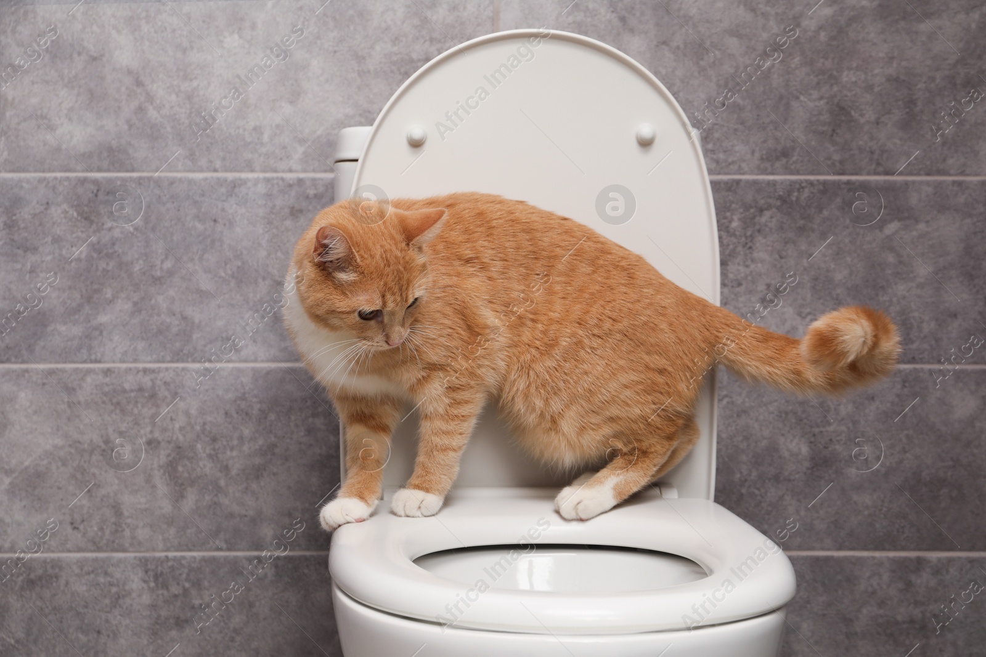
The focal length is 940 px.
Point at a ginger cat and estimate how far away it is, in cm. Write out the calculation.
Location: (527, 346)
Opposite edges: (285, 316), (892, 370)
Apparent span = sqrt((892 - 285)^2 + (370 - 316)^2) = 609 px
Actual span ≈ 56.3 cm
Distance = focal length * actual span / apparent span = 940 * 56.3 / 609 = 86.9 cm
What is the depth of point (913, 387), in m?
1.112
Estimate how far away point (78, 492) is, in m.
1.113
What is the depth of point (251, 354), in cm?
111.8
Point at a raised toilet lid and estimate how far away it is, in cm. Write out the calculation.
Location: (563, 167)
Opposite edges: (504, 34), (681, 494)
Apparent span = sqrt((681 - 504)^2 + (494 - 34)^2) = 493 px
Actual span ≈ 48.2 cm
Distance = focal length * actual span / apparent span = 940 * 48.2 / 493 = 91.9 cm
